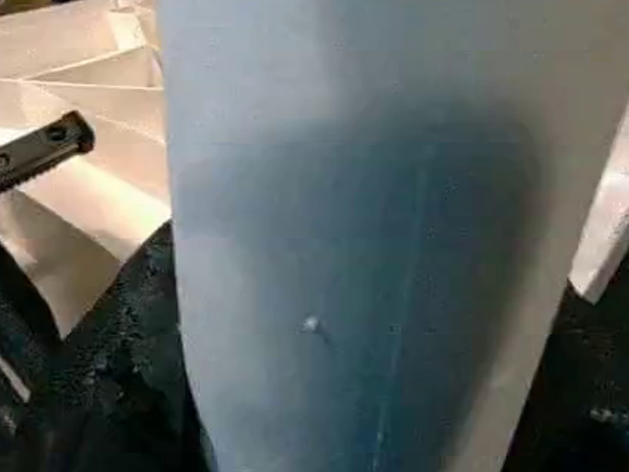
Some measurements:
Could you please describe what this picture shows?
A close-up of a large, smooth blue-grey surface with a dark shadow on it, with black material at the lower corners, pale shapes behind and a dark ridged part at the left edge.

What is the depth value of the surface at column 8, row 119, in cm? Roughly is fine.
39

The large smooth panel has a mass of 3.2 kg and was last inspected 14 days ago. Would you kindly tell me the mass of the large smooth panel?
The large smooth panel has a mass of 3.2 kg.

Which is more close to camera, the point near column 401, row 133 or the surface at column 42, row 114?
point near column 401, row 133

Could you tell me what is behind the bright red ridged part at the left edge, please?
The ridged part is dark, not red; pale shapes are behind it.

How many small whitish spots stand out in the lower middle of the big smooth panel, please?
There is one small whitish spot.

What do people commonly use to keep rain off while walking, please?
An umbrella.

